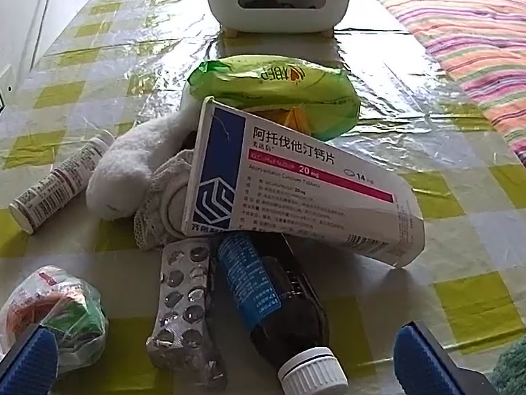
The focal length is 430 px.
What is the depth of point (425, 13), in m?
0.646
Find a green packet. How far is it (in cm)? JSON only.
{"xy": [311, 98], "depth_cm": 29.8}
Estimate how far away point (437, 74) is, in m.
0.472
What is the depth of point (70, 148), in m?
0.389
